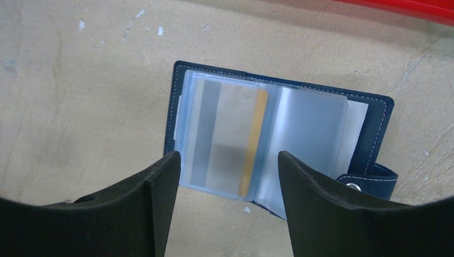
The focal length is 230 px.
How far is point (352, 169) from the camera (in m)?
0.14
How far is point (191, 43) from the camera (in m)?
0.18
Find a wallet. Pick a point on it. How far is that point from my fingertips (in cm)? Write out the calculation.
Where the fingertips would meet: at (228, 156), depth ≈ 15.0 cm
Wallet: at (243, 115), depth ≈ 17.5 cm
Ahead = object depth − fingertip depth = 17.5 − 15.0 = 2.5 cm
Right of the fingertips ≈ 1.1 cm
Down from the fingertips ≈ -2.8 cm
Total distance = √(ahead² + right² + down²) = √(2.5² + 1.1² + (-2.8)²) = 3.9 cm
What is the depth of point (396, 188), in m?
0.18
